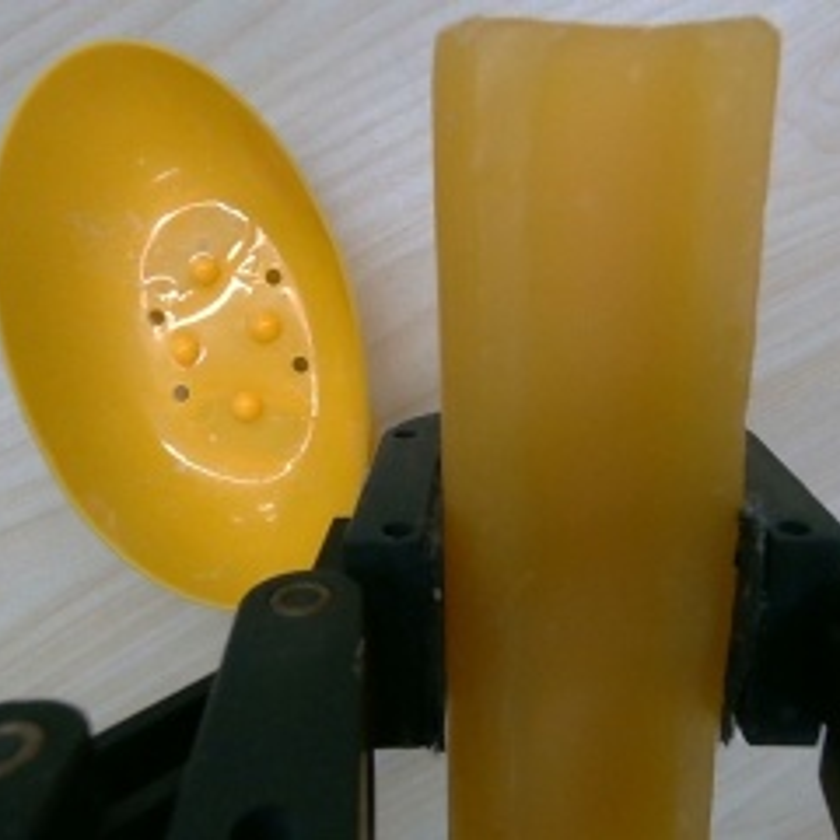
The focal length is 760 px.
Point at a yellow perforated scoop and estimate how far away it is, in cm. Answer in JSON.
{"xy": [169, 278], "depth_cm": 19.7}
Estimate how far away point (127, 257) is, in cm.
19.2
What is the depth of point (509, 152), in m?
0.06
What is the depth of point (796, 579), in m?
0.07
